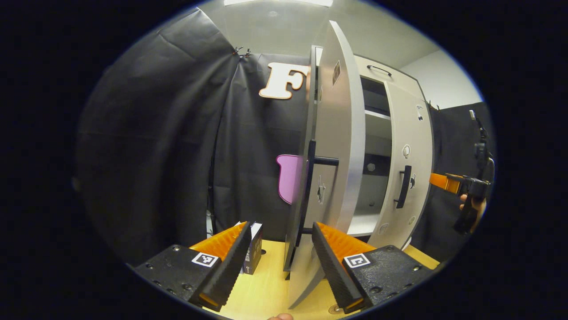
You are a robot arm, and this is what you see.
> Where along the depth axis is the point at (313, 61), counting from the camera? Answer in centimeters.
35.2 cm.
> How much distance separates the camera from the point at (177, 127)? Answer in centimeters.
38.0 cm.
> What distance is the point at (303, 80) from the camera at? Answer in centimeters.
63.8 cm.
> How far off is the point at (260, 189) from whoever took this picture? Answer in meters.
0.689 m.
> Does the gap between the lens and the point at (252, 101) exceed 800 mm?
No.
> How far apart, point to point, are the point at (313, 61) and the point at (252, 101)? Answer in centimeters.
39.8 cm.
